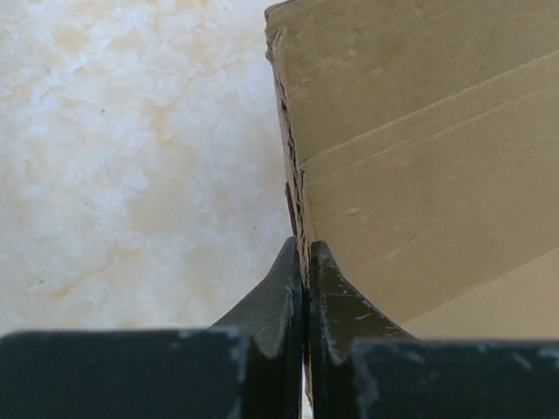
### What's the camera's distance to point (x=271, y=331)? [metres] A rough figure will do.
0.08

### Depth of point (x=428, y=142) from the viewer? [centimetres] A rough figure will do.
18

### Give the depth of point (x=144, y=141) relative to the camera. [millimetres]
374

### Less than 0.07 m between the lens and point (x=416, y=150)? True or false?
False

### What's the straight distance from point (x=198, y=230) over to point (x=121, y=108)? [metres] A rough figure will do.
0.12

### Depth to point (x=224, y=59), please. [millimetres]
384

